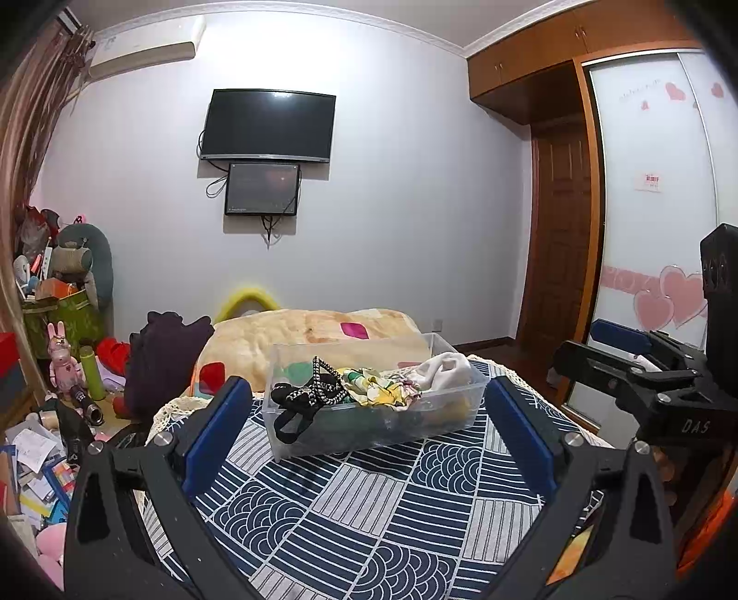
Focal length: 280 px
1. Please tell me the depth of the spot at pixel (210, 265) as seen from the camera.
140.3 centimetres
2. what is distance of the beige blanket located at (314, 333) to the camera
82.9 centimetres
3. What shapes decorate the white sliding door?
The white sliding door is decorated with pink hearts.
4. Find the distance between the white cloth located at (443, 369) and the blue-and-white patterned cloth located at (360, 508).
18.3 centimetres
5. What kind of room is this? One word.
Bedroom
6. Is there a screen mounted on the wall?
Yes, on the back wall.
